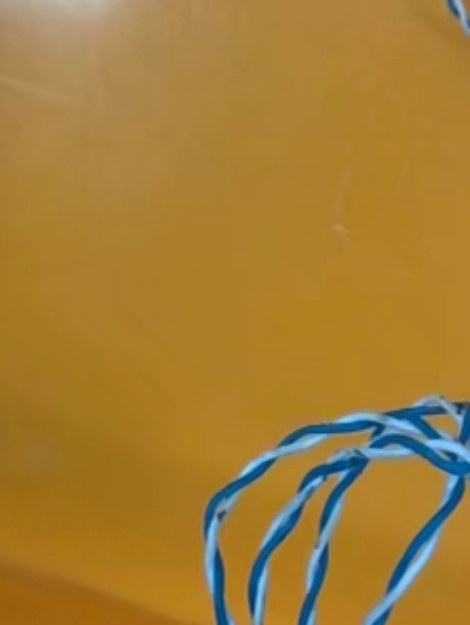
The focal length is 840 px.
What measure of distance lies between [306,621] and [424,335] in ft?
0.294

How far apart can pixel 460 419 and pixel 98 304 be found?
10.2 centimetres

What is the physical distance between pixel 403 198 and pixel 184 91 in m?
0.061

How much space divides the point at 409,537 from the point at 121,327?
9.9cm

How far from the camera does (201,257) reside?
0.224 metres

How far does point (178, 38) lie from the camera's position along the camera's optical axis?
216mm

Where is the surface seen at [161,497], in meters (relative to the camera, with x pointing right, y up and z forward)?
(-0.021, -0.054, 0.237)

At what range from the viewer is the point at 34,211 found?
231mm

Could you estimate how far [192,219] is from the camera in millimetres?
223

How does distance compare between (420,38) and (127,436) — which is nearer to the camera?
(420,38)

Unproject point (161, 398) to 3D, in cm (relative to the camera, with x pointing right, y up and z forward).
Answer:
(-2.0, -2.4, 23.2)

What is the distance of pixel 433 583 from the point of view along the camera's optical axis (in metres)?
0.226

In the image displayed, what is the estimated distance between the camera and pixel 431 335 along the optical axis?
21.6 centimetres

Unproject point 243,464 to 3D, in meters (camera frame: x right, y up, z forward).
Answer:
(0.002, -0.043, 0.231)

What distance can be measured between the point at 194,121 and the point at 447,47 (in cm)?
6.4

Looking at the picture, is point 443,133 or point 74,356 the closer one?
point 443,133

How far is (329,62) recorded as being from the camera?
210 millimetres

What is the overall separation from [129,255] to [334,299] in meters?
0.056

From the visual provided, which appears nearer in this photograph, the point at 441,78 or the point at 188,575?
the point at 441,78

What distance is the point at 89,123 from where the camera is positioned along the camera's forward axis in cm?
22.4

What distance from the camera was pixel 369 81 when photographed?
0.209 metres
